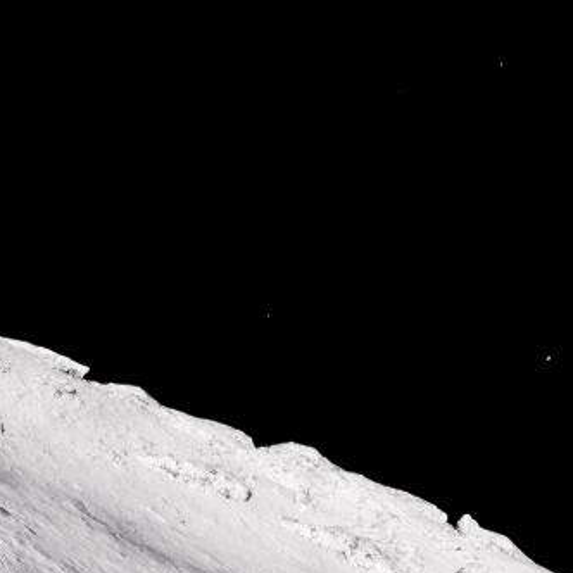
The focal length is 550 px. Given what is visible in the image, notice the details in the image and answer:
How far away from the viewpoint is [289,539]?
51.2 meters

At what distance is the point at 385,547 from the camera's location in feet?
188

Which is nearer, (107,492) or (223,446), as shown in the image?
(107,492)

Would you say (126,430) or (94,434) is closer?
(94,434)

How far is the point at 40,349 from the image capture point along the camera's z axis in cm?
6890

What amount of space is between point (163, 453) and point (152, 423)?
7646 millimetres

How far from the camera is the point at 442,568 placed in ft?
190

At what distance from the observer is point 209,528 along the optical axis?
1811 inches

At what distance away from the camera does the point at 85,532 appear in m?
30.4

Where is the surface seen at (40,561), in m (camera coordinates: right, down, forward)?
(-11.24, 12.74, 22.63)

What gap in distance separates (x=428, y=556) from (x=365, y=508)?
9.07 metres

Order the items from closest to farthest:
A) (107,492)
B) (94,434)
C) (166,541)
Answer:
(166,541)
(107,492)
(94,434)

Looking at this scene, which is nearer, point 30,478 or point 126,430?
point 30,478

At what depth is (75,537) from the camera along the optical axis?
28304mm

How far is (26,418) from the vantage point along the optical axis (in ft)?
152

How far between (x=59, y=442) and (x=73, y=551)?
72.7 feet

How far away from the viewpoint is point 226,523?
48.4m

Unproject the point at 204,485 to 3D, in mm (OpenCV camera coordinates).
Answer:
(-8256, 20202, 52762)

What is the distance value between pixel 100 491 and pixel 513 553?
2007 inches

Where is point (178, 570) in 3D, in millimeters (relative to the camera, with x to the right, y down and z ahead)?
(-6870, 18318, 32901)

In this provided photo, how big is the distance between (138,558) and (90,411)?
92.4ft

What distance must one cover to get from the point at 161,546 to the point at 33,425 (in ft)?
58.9

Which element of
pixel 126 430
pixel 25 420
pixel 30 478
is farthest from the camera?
pixel 126 430
